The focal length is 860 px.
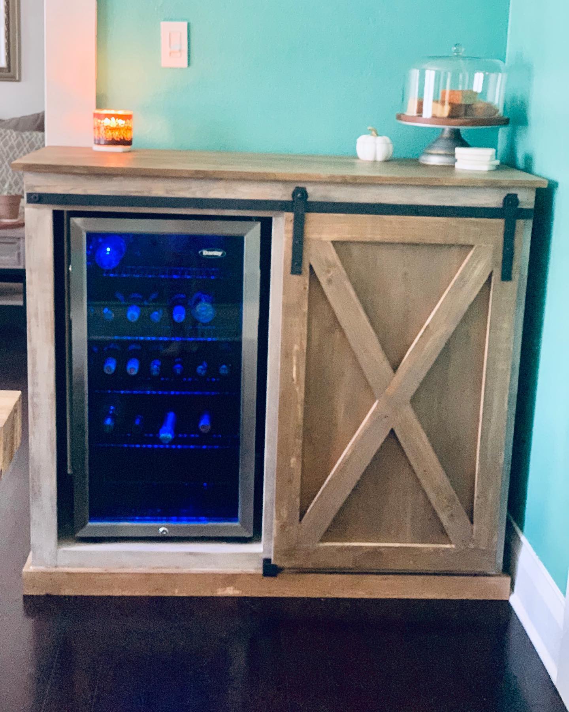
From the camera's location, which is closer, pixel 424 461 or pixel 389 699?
pixel 389 699

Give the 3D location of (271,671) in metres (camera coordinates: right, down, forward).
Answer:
(-0.03, 0.75, 2.07)

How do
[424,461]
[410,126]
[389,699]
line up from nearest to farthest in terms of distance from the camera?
1. [389,699]
2. [424,461]
3. [410,126]

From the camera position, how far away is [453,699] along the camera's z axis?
6.53ft

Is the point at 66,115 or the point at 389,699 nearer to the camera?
the point at 389,699

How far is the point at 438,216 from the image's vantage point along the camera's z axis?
2.22 metres

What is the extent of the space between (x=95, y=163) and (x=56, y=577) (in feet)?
3.67

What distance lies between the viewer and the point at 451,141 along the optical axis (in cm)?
251

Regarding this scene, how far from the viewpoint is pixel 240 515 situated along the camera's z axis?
2447 millimetres

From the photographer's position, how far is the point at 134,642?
2.16 metres

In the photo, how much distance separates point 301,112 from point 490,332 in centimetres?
96

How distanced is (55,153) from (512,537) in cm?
169

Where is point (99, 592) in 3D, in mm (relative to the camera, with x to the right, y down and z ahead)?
(-510, 652, 2385)

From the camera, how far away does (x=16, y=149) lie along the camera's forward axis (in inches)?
226

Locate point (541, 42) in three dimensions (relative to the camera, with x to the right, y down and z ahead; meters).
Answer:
(0.72, -0.87, 2.41)

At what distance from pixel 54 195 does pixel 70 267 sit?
0.20 meters

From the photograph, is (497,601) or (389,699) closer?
(389,699)

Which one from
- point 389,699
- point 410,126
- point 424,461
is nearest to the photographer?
point 389,699

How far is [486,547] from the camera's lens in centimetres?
241

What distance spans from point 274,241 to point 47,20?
1037 mm

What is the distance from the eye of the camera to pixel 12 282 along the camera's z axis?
19.3 feet

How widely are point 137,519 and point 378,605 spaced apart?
0.72 m

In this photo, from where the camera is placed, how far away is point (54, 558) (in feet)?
7.80
